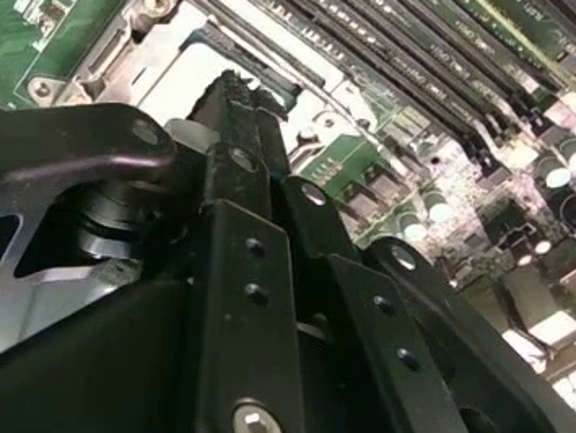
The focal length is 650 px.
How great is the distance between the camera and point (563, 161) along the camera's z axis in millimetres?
237

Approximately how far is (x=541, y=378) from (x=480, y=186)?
0.148 meters

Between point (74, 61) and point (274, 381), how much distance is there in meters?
0.158

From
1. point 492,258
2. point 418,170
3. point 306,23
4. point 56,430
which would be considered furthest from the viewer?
point 492,258

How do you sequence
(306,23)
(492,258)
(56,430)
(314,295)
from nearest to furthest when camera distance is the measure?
(56,430) → (314,295) → (306,23) → (492,258)

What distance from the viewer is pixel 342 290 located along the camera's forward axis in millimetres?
96

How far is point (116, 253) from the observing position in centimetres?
10.8

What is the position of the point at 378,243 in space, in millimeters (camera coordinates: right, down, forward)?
(16, 5, 124)

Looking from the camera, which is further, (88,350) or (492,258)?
(492,258)

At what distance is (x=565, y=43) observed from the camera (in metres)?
0.212

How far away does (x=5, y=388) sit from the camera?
61 millimetres

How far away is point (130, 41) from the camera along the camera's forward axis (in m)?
0.191

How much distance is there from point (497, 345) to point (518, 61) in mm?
128

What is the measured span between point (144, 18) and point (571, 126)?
0.490 ft

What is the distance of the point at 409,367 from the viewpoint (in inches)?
3.52

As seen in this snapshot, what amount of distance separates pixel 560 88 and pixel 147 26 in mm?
127

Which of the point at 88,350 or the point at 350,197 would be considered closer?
the point at 88,350

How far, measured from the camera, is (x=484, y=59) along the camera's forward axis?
0.208 metres

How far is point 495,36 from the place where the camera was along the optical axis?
0.674 ft

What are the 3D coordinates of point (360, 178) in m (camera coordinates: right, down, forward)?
(0.026, -0.014, 0.240)

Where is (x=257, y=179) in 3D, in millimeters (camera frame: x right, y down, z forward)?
(-6, -7, 122)

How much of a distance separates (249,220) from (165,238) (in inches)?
0.85

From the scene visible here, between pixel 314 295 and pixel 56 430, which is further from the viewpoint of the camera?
pixel 314 295
